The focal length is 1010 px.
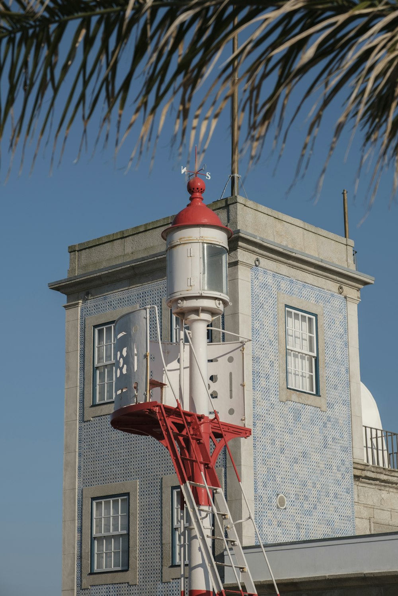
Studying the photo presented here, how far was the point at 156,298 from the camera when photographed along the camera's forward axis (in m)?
19.1

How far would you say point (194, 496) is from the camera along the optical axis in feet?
38.7

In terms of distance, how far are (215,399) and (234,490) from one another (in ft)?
12.7

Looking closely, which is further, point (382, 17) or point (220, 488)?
point (220, 488)

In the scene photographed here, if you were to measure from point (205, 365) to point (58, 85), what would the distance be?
903 centimetres

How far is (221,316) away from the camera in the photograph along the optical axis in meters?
18.1

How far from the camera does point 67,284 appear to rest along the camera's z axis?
808 inches

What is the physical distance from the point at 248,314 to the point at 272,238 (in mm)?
1787

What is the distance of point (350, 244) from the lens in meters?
20.8

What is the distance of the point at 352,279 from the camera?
20406mm

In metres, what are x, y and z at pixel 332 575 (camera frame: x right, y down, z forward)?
(2.02, 4.20, 15.22)

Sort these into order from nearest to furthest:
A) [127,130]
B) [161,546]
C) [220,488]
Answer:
1. [127,130]
2. [220,488]
3. [161,546]

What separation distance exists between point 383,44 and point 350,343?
16894 mm

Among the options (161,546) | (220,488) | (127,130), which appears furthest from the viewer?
(161,546)

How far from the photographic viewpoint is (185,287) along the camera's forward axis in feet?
40.8

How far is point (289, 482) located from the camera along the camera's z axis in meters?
17.9

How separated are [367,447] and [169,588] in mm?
5389

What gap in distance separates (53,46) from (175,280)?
29.7ft

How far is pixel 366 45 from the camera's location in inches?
136

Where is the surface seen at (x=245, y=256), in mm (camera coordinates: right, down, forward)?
(844, -743, 18188)

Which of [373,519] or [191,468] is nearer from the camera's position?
[191,468]

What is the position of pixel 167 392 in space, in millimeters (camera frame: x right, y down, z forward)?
(-394, 1196, 12703)

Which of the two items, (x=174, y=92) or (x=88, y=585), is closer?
(x=174, y=92)
